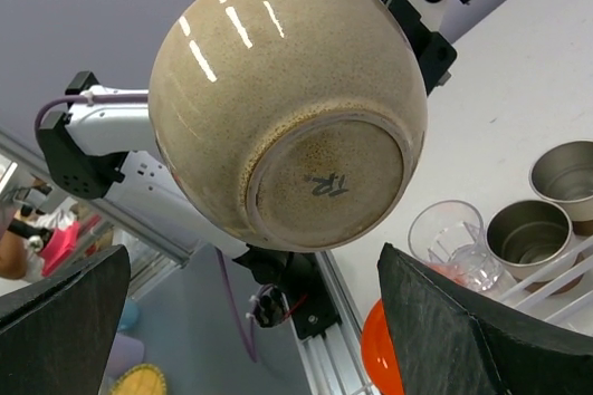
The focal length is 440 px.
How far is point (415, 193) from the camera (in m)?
0.66
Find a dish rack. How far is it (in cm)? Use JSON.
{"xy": [585, 309], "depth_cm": 43.4}
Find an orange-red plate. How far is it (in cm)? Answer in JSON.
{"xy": [376, 347], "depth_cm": 54.7}
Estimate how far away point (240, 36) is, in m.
0.14
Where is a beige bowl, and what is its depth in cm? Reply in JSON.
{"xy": [287, 88], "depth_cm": 13.1}
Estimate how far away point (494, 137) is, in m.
0.62
